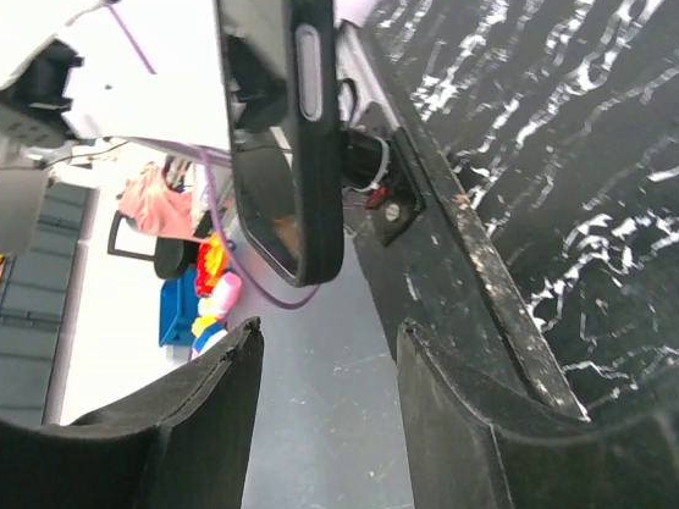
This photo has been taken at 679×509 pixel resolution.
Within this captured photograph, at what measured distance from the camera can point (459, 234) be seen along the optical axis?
440 mm

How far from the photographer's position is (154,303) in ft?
8.508

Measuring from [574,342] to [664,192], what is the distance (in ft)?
0.360

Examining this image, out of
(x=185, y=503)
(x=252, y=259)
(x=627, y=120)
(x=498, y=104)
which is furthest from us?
(x=252, y=259)

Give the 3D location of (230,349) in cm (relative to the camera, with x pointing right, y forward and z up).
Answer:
(-2.6, 11.1, -2.2)

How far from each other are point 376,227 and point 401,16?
0.279 m

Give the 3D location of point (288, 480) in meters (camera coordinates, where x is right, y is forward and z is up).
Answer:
(-0.063, 0.584, -0.279)

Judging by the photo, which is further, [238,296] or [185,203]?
[185,203]

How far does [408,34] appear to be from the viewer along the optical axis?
0.582 metres

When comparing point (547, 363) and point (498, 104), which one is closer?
point (547, 363)

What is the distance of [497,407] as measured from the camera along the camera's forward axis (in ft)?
0.262

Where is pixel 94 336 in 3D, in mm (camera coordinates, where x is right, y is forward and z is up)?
(-1192, 2295, -398)

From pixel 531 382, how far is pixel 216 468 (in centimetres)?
30.6

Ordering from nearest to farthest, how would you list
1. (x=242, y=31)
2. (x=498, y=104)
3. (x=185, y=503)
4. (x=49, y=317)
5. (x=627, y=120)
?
1. (x=185, y=503)
2. (x=242, y=31)
3. (x=627, y=120)
4. (x=498, y=104)
5. (x=49, y=317)

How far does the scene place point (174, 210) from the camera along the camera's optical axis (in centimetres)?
141.5

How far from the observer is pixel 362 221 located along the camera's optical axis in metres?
0.573

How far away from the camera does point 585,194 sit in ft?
1.114

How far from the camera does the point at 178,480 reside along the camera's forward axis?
6.9 centimetres

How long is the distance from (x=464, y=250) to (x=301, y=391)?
29.7cm

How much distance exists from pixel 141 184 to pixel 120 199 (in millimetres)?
76

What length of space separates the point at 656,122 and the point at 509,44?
171 mm

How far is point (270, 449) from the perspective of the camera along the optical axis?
2.100 ft

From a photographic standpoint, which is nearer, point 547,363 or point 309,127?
point 309,127
